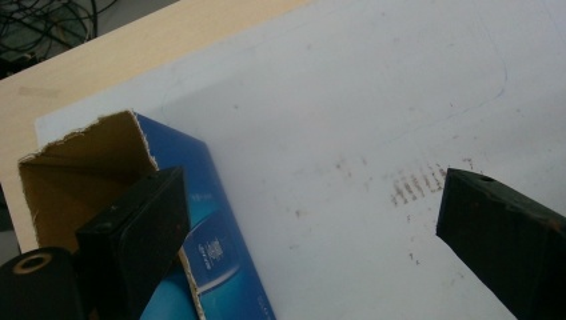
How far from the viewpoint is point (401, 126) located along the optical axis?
1.140ft

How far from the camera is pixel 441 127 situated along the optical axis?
1.128 ft

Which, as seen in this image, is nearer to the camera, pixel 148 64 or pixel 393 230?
pixel 393 230

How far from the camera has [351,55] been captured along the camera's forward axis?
358 mm

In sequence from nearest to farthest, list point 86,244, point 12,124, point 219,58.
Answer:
point 86,244
point 219,58
point 12,124

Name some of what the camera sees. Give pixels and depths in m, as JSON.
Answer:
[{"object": "blue carton", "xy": [200, 220], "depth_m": 0.246}]

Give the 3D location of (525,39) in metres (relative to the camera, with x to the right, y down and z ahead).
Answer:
(0.288, -0.145, 0.342)

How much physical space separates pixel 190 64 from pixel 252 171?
161 millimetres

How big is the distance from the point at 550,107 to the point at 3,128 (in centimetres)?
70.7

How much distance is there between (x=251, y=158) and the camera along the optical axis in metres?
0.360

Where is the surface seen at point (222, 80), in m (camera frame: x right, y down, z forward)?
(-0.078, -0.102, 0.369)

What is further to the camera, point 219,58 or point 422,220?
point 219,58

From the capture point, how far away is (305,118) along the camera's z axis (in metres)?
0.358

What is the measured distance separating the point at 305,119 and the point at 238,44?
5.11 inches

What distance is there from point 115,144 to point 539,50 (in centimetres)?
47.6

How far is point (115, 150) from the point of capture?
269 millimetres

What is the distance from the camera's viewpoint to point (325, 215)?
34.9cm

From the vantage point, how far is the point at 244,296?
274 mm
